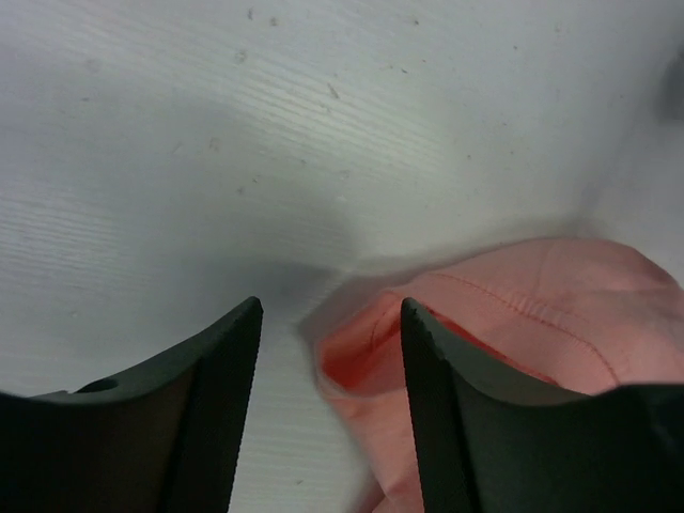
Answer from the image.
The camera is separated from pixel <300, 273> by 16.7 centimeters.
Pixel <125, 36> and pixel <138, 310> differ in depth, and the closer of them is pixel <125, 36>.
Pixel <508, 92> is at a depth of 17.3 centimeters.
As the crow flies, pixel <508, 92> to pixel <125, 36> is 14.4 centimeters.
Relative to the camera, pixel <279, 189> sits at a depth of 15.6 centimeters.
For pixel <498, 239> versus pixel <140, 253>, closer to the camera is pixel <140, 253>.
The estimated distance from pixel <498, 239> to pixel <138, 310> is 15.4 centimeters.
